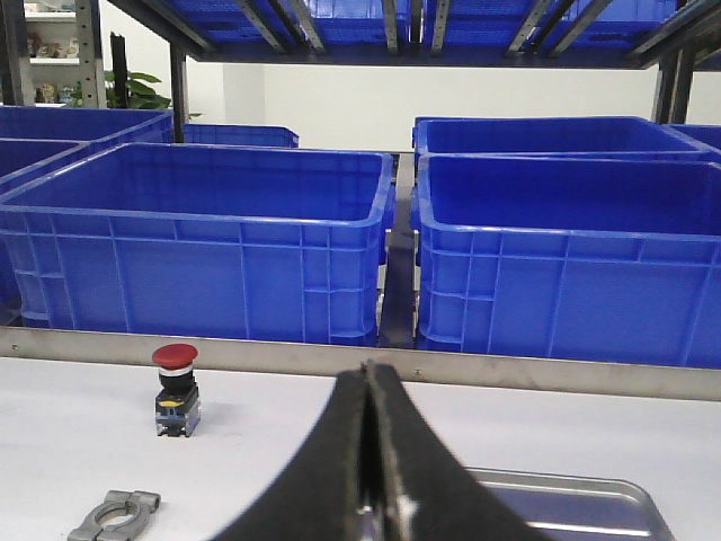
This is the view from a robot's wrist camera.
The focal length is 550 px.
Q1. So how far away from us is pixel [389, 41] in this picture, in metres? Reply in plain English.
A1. The camera is 2.084 m from pixel [389, 41].

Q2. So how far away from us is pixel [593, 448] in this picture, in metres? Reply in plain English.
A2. The camera is 0.498 m from pixel [593, 448].

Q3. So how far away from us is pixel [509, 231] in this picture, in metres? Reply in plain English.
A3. The camera is 0.541 m from pixel [509, 231].

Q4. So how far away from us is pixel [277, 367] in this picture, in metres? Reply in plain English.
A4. The camera is 0.620 m from pixel [277, 367].

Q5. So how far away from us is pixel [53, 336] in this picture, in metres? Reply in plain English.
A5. The camera is 0.638 m from pixel [53, 336].

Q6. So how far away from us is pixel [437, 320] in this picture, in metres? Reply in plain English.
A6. The camera is 0.594 m from pixel [437, 320].

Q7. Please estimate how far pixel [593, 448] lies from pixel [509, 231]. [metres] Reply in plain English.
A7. Approximately 0.208 m.

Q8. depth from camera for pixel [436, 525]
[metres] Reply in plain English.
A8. Its depth is about 0.063 m.

